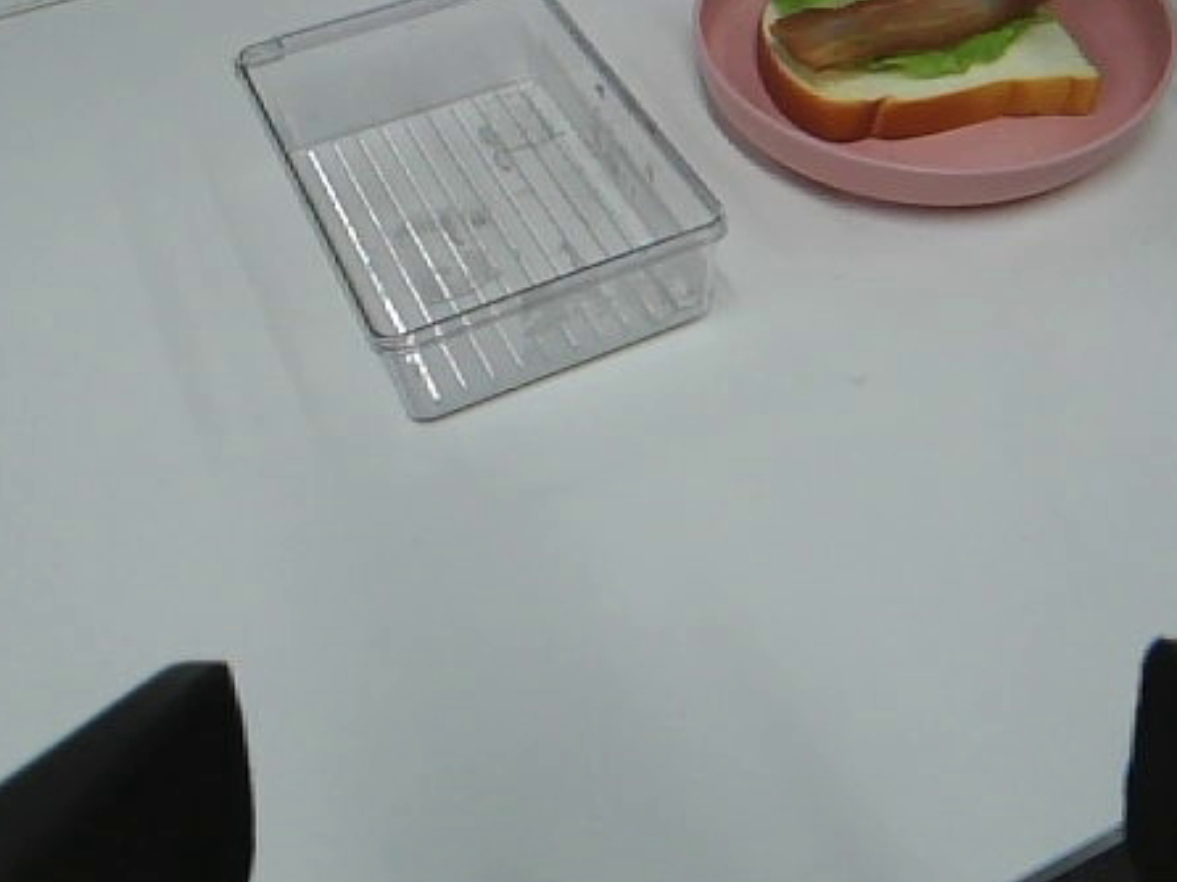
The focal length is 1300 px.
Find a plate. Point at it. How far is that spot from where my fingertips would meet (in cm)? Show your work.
Where the fingertips would meet: pixel (680, 742), depth ≈ 12.1 cm
Plate: pixel (1006, 159), depth ≈ 54.9 cm
Ahead = object depth − fingertip depth = 54.9 − 12.1 = 42.8 cm
Right of the fingertips ≈ 13.7 cm
Down from the fingertips ≈ -13.3 cm
Distance = √(ahead² + right² + down²) = √(42.8² + 13.7² + (-13.3)²) = 46.9 cm
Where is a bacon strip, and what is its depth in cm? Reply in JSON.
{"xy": [935, 14], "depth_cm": 56.8}
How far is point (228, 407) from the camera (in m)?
0.473
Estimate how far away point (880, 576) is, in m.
0.421
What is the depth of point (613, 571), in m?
0.424
